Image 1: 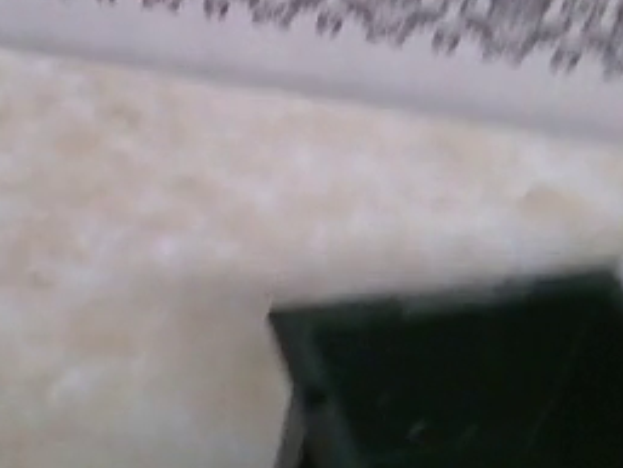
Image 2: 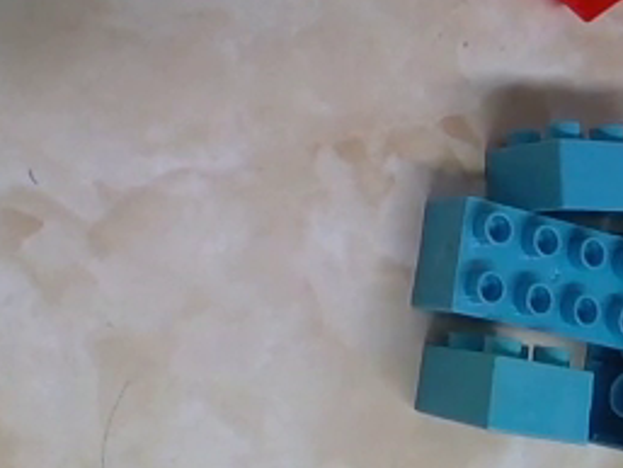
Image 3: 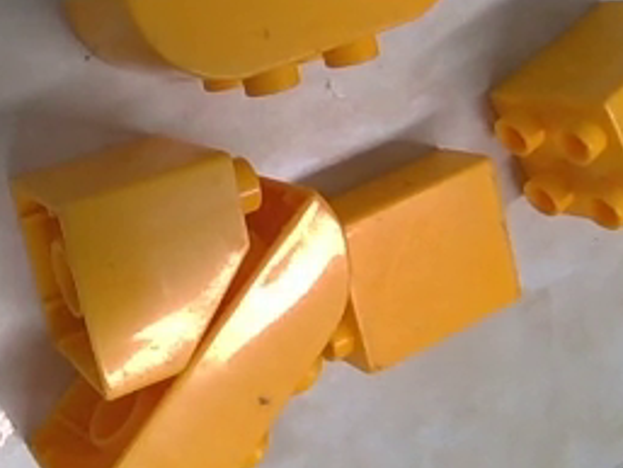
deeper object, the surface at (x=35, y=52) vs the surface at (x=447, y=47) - The surface at (x=447, y=47).
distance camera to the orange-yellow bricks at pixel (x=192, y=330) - 14.9 cm.
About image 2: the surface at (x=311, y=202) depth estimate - 26.7 cm.
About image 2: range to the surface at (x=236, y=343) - 25.5 cm.
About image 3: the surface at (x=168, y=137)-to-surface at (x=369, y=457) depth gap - 3.7 cm.
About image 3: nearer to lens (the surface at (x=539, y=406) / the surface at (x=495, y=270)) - The surface at (x=495, y=270).
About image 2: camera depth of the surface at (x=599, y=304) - 28.6 cm.
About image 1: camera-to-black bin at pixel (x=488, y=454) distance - 36.4 cm.
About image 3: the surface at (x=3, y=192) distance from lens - 16.1 cm.
